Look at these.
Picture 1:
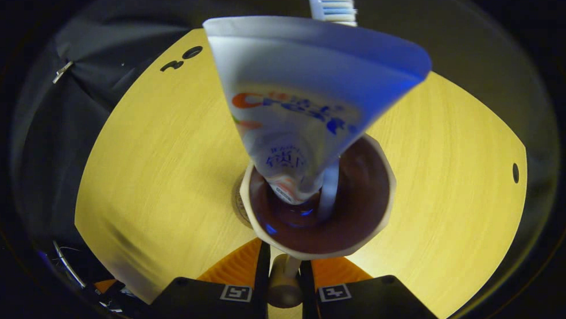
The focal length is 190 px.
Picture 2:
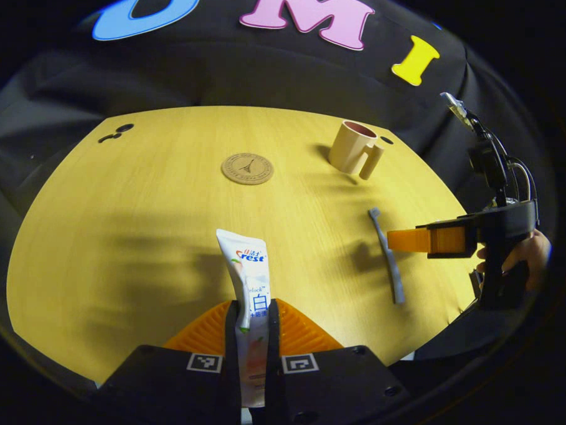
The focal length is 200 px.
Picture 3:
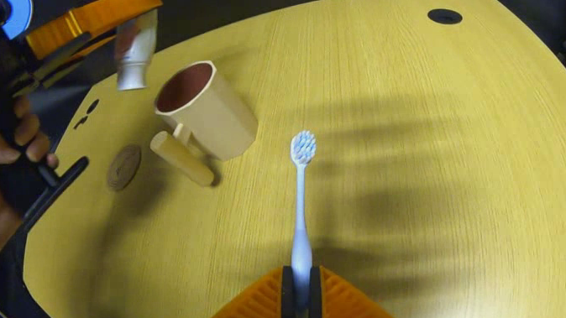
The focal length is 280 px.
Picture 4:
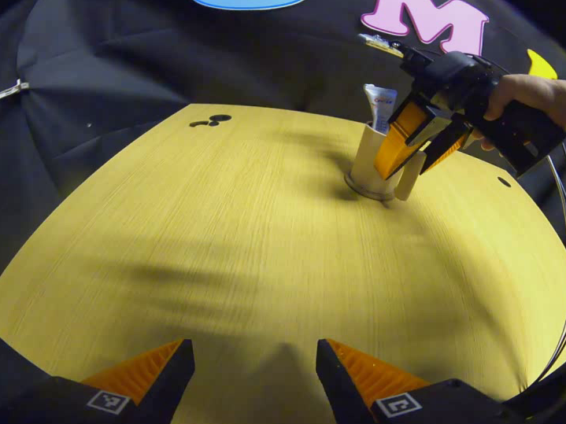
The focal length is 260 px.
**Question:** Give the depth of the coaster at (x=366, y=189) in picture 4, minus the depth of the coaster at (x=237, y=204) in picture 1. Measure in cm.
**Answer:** 15.4

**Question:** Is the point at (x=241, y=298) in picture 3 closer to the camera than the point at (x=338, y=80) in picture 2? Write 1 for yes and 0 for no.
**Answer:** 1

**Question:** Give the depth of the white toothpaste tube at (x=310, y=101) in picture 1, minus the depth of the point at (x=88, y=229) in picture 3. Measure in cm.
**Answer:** -31.3

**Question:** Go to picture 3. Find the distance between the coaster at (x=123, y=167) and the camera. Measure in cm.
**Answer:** 39.3

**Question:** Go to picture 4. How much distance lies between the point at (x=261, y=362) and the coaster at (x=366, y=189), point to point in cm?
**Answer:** 30.6

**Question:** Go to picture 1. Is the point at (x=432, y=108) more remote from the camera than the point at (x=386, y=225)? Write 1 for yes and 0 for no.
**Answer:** 1

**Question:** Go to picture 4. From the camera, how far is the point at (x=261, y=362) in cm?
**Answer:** 16.8

